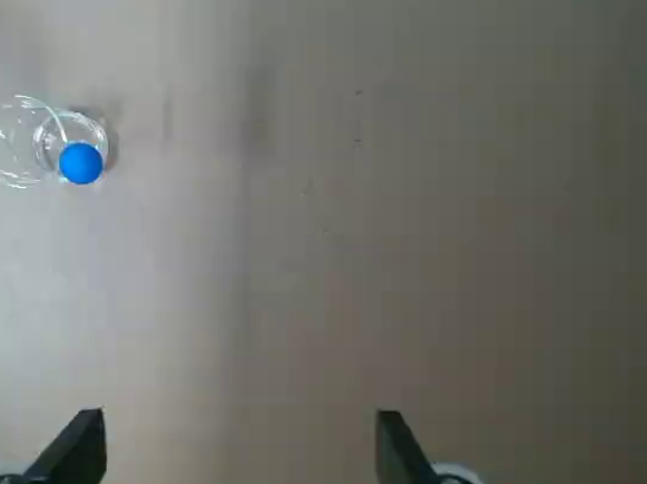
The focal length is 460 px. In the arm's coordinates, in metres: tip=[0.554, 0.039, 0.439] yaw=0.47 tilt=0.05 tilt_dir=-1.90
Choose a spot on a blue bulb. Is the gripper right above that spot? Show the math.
Blue bulb: pixel (82, 165)
Spot straight below the gripper: (276, 246)
Gap right in the picture ≈ -0.186 m
Gap up in the picture ≈ 0.100 m
Picture right, in the arm's axes = (cos(yaw), sin(yaw)) = (cos(0.47), sin(0.47)) = (0.892, 0.453)
Picture up, in the arm's axes = (-sin(yaw), cos(yaw)) = (-0.453, 0.892)
Move = gap right * picture right + gap up * picture up = -0.186 * (0.892, 0.453) + 0.100 * (-0.453, 0.892) = (-0.211, 0.005) m
New position = tip + move = (0.554, 0.039) + (-0.211, 0.005) = (0.343, 0.044) m
Length of the move = sqrt((-0.211)^2 + 0.005^2) = 0.211 m
Lined up (within 0.02 m)? 0.211 >= 0.02, so no
